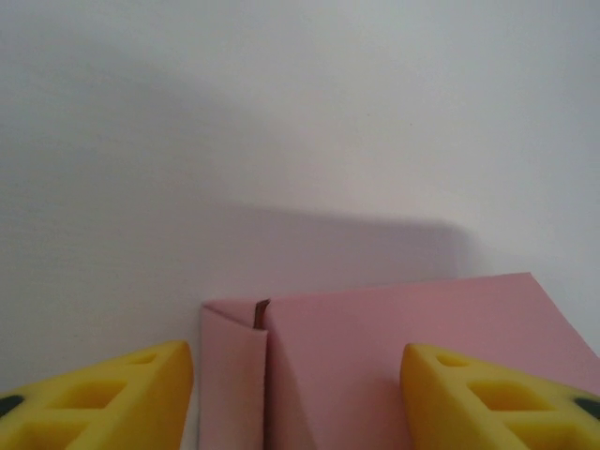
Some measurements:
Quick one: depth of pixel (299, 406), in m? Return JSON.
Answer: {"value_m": 0.084}
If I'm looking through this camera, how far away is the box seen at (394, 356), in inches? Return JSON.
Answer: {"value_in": 4.1}
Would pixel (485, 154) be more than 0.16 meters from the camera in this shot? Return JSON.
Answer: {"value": true}
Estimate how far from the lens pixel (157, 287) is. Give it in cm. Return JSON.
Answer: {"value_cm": 11.5}
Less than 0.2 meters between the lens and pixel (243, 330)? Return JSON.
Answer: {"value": true}
